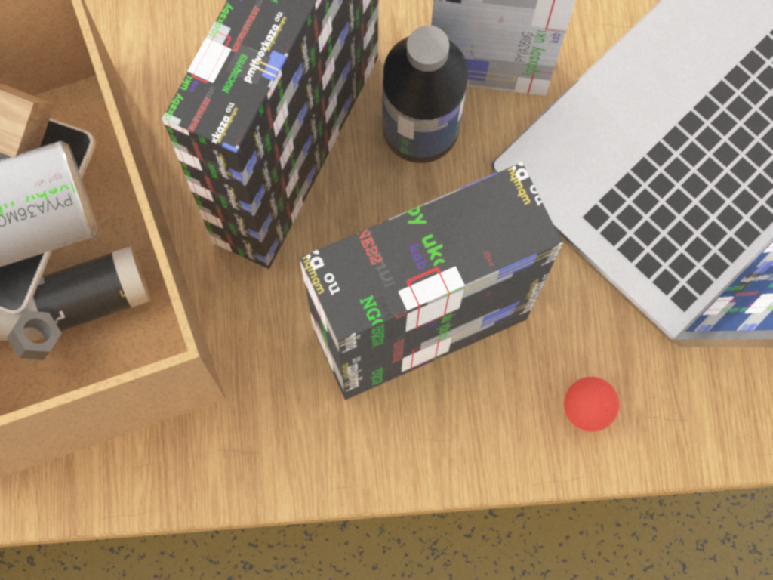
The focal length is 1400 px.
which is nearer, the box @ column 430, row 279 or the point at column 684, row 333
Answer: the box @ column 430, row 279
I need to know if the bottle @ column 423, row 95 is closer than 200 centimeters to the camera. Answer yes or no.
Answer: yes
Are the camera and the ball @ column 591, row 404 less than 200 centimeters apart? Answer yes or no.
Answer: yes
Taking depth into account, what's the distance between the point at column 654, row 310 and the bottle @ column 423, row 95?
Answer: ~25.7 centimeters
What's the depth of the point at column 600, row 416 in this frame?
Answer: ~105.9 centimeters
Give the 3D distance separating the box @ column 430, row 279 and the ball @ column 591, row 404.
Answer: ~22.7 centimeters
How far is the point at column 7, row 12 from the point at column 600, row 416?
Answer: ~53.0 centimeters
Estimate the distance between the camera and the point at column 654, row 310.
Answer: ~110.7 centimeters
